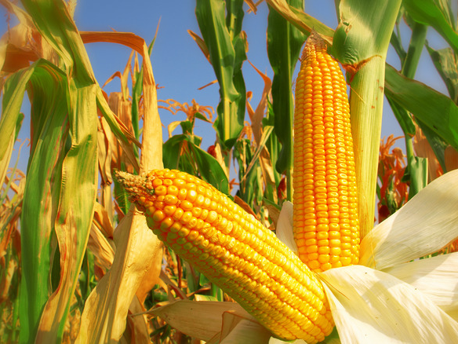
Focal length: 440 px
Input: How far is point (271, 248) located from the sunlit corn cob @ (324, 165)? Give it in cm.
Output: 8.6
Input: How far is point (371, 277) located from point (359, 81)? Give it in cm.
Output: 16.3
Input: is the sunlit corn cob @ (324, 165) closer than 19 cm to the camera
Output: No.
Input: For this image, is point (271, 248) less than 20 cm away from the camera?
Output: No.
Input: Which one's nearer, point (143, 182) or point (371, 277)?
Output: point (143, 182)
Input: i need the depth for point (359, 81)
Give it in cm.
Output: 36.6
